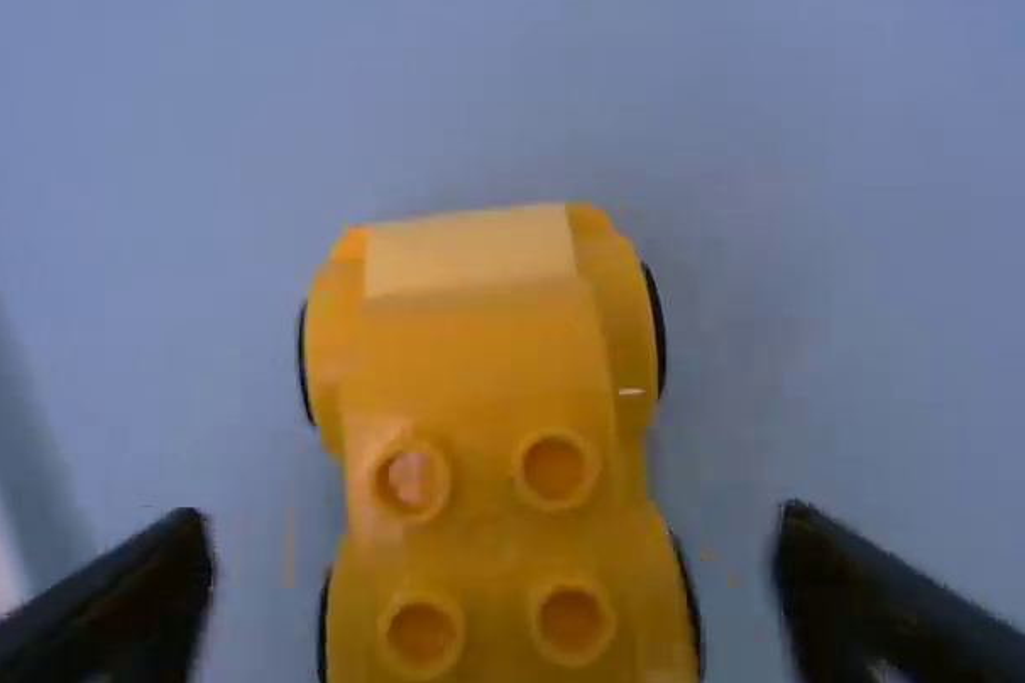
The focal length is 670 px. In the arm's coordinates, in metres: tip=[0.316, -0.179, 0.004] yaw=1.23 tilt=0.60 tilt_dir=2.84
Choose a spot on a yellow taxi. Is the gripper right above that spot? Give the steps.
Yellow taxi: pixel (474, 377)
Where the gripper would land: (490, 541)
Offset right in the picture ≈ -0.002 m
Offset up in the picture ≈ 0.023 m
Picture right, in the arm's axes = (cos(yaw), sin(yaw)) = (cos(1.23), sin(1.23)) = (0.334, 0.942)
Picture up, in the arm's axes = (-sin(yaw), cos(yaw)) = (-0.942, 0.334)
Move = offset right × picture right + offset up × picture up = -0.002 × (0.334, 0.942) + 0.023 × (-0.942, 0.334) = (-0.022, 0.006) m
Target = tip + move = (0.316, -0.179) + (-0.022, 0.006) = (0.294, -0.173) m
Length of the move = √((-0.022)² + 0.006²) = 0.023 m
Lined up (within 0.02 m)? 0.023 ≥ 0.02, so no
